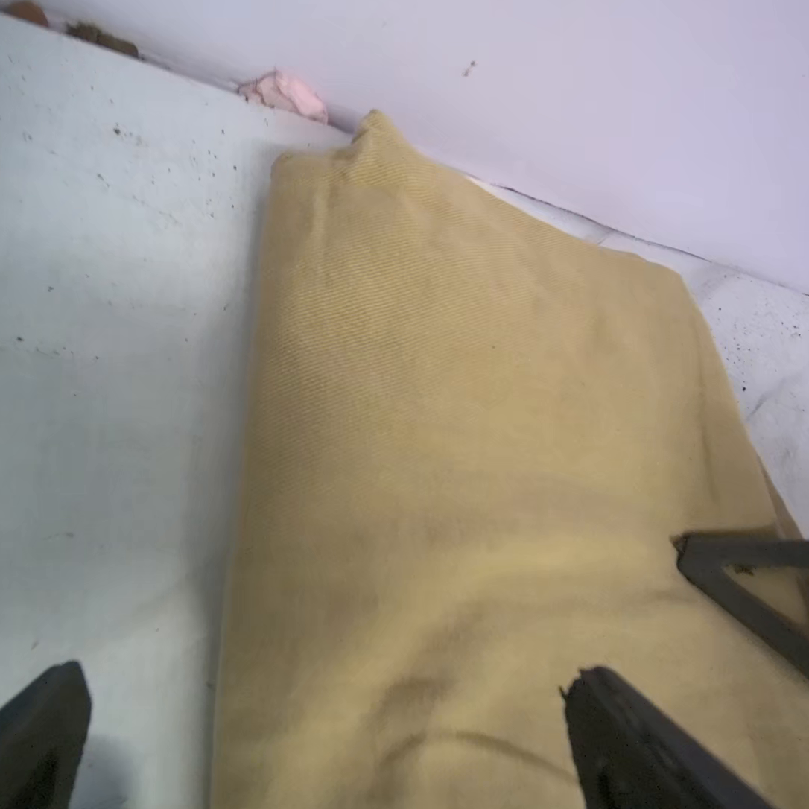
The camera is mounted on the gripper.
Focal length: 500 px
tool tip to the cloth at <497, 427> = 12.6 cm.
